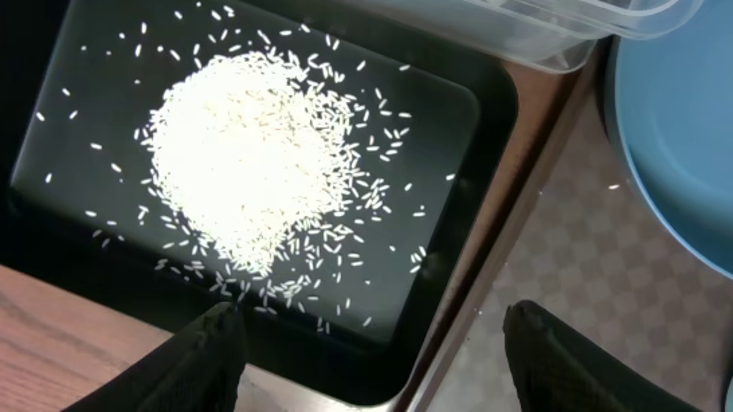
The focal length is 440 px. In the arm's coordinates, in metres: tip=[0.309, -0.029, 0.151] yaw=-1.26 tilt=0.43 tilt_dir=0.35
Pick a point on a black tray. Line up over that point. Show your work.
Black tray: at (87, 23)
Where the gripper would land: (373, 222)
Gap right in the image ~ -0.170 m
Gap up in the image ~ 0.115 m
Image right, in the arm's axes = (cos(yaw), sin(yaw)) = (cos(-1.26), sin(-1.26)) = (0.306, -0.952)
Image up, in the arm's axes = (-sin(yaw), cos(yaw)) = (0.952, 0.306)
Move = gap right * image right + gap up * image up = -0.170 * (0.306, -0.952) + 0.115 * (0.952, 0.306) = (0.057, 0.197) m
New position = tip + move = (0.309, -0.029) + (0.057, 0.197) = (0.366, 0.168) m
Distance to move = sqrt(0.057**2 + 0.197**2) = 0.205 m
Lined up before the move (within 0.02 m)? 0.205 >= 0.02, so no
